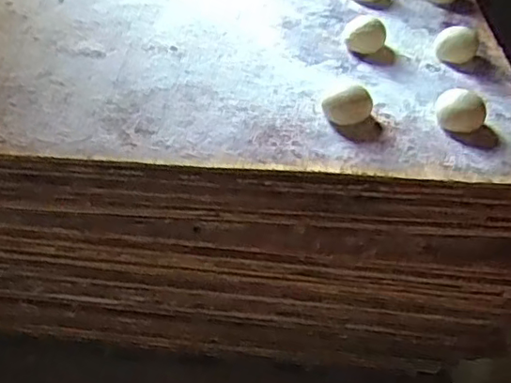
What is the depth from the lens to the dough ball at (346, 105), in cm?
41.7
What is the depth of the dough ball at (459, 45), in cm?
47.2
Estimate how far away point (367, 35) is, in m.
0.476
